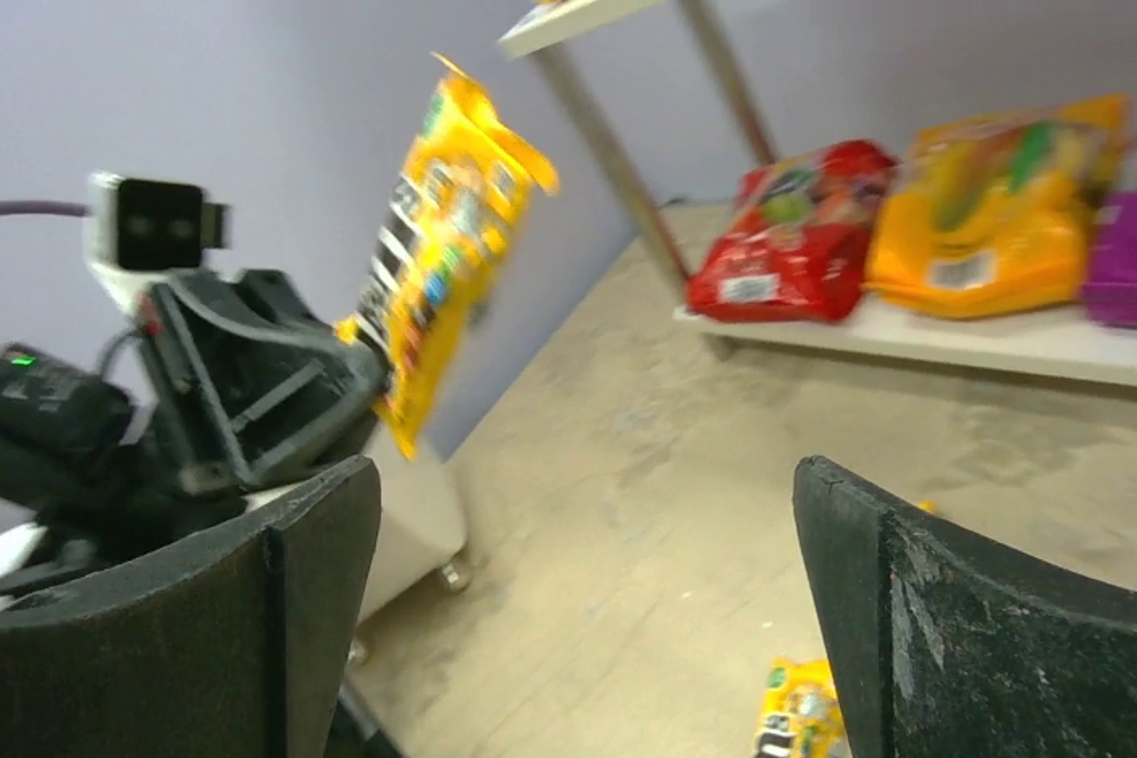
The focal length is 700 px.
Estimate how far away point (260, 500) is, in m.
0.281
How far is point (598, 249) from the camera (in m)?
0.985
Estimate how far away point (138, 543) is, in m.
0.357
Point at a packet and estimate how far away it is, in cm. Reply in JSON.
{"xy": [474, 170], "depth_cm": 20.9}
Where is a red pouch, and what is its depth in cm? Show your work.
Pixel: (779, 273)
Edge pixels: (765, 321), (811, 154)
Size in pixels = √((811 - 765)² + (321 - 154)²) = 173 px
Actual size ≈ 14.3 cm
Distance = focal length · actual size / size in pixels = 700 · 14.3 / 173 = 57.9 cm
